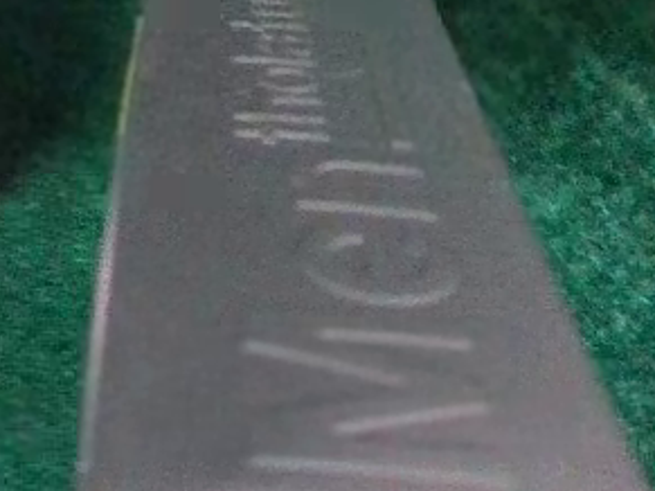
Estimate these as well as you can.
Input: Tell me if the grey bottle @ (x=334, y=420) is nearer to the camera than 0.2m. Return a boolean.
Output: True
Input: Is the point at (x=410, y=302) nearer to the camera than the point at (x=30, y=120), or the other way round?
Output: The point at (x=410, y=302)
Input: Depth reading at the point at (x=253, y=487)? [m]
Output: Roughly 0.078m
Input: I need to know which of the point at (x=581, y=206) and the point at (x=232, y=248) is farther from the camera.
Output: The point at (x=581, y=206)
